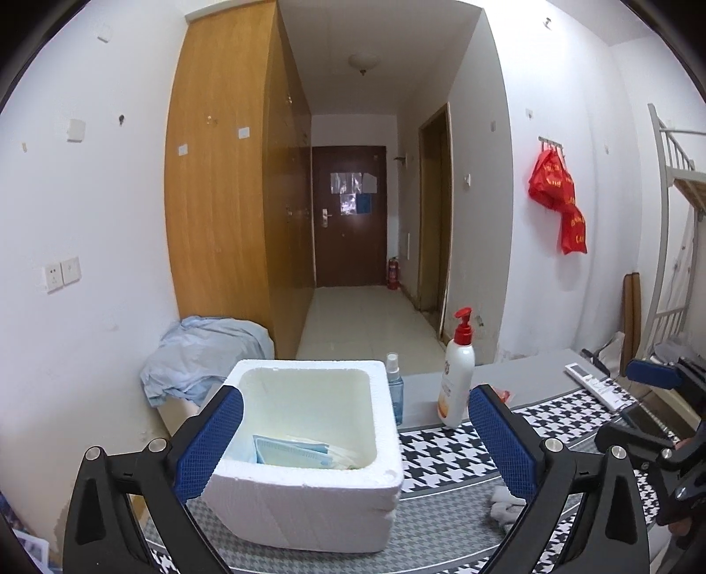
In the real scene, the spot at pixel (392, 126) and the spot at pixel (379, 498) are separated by 4.1 meters, point to point.
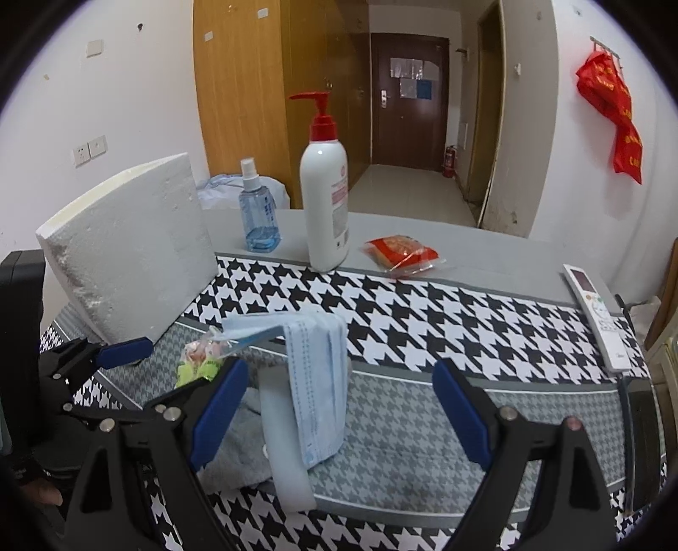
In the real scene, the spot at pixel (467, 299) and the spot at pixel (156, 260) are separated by 0.3 meters, point to point.
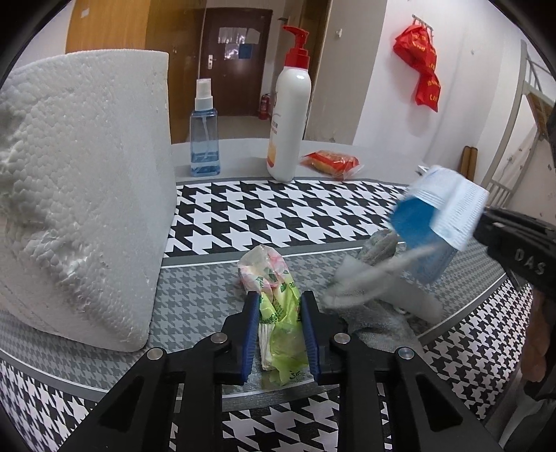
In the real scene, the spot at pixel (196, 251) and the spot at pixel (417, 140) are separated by 1.7 meters, point to point.
